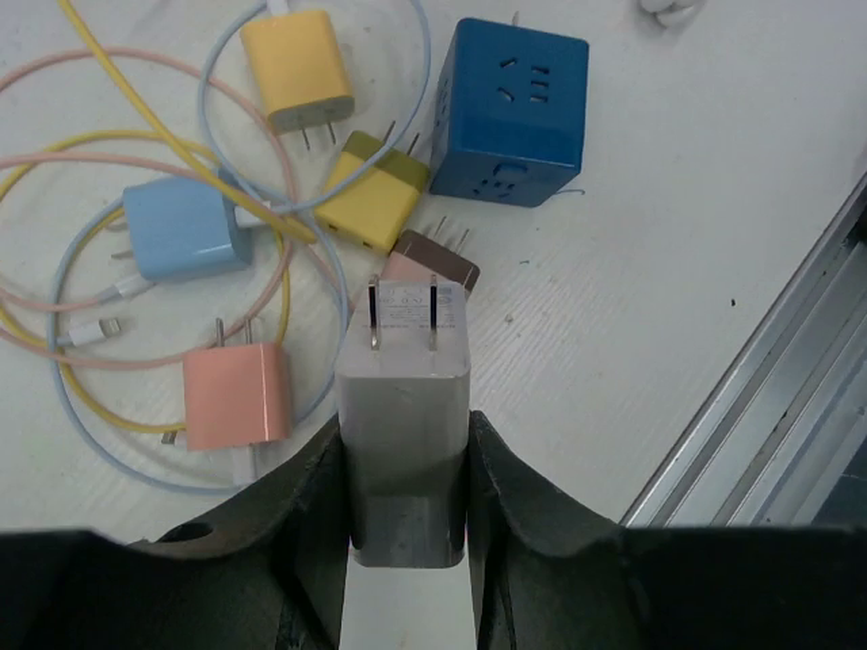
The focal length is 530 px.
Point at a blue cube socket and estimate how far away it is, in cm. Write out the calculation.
Location: (512, 81)
Edge pixels: (502, 203), (519, 27)
Apparent size = sqrt((519 - 502)^2 + (203 - 27)^2) = 177 px
Real size ≈ 7.8 cm
Depth = focal length * real size / apparent size = 530 * 7.8 / 177 = 23.4 cm
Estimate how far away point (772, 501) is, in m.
0.290
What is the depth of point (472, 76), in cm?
21.6
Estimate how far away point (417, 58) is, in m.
0.274
